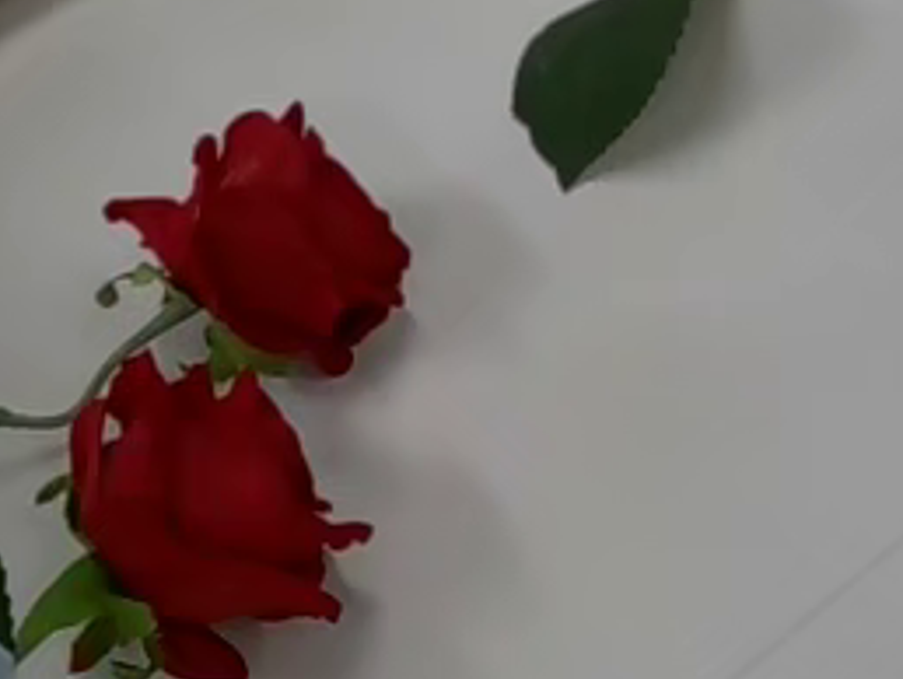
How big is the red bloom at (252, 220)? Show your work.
True size ≈ 7.7 cm
Edges: (197, 152), (353, 346)
Size in the image = √((353 - 197)² + (346 - 152)²) = 249 px
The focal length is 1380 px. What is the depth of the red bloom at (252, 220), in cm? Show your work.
Distance = focal length · true size / size in the image = 1380 · 7.7 / 249 = 42.7 cm
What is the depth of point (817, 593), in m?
0.332
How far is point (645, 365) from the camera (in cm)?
39.2
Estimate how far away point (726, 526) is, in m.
0.351
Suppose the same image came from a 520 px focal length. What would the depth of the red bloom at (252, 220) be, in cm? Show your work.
Distance = focal length · true size / size in the image = 520 · 7.7 / 249 = 16.1 cm
